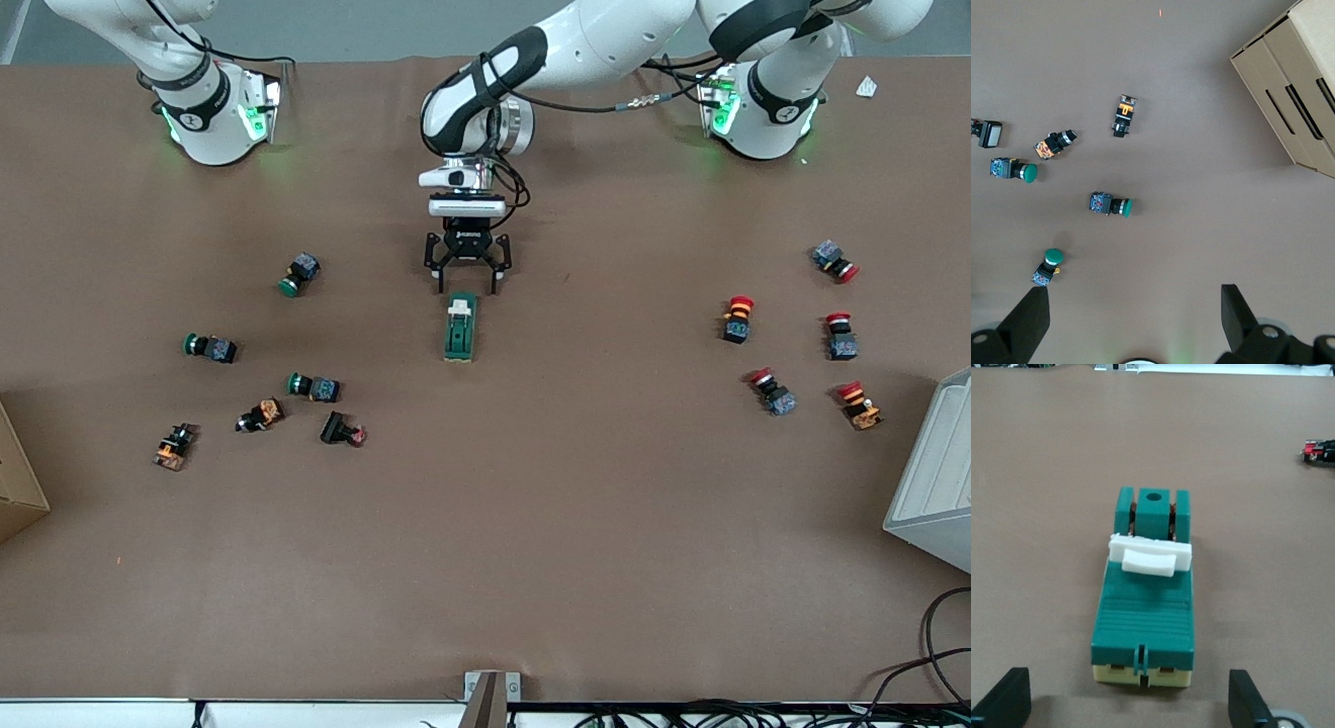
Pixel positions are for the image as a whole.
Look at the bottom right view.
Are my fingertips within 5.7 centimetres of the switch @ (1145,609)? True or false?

true

